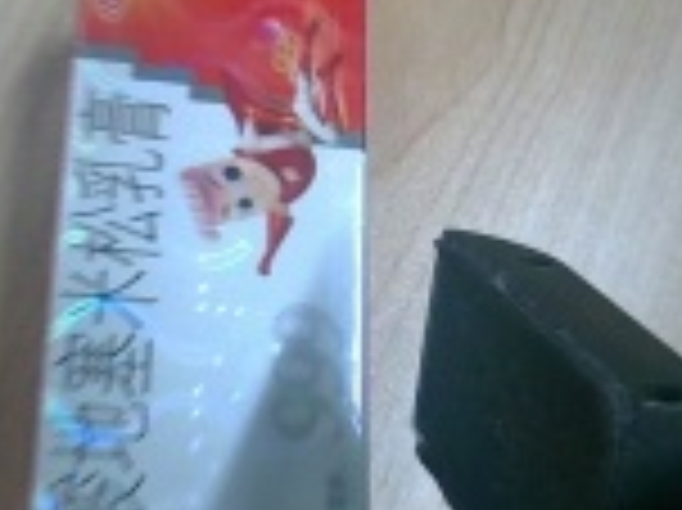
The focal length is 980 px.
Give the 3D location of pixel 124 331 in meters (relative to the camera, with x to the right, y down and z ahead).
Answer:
(-0.025, 0.009, 0.113)

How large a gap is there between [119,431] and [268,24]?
0.06 m

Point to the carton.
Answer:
[200, 412]

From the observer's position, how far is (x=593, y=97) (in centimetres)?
16.9

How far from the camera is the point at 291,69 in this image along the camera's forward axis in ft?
0.42

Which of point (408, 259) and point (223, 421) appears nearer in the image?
point (223, 421)

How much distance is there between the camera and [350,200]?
0.412ft

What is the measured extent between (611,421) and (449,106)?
0.09 m

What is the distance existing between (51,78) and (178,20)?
30 millimetres

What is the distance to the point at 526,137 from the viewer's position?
163 mm

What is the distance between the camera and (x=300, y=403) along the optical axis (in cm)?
11.6

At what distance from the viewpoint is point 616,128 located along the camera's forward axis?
16.8 centimetres

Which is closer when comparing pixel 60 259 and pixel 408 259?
pixel 60 259

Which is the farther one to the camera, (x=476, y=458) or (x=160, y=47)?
(x=160, y=47)

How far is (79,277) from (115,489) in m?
0.03

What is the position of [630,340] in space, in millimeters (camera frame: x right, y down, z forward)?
(22, 7, 85)

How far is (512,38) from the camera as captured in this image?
0.555ft

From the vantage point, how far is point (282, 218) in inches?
4.81
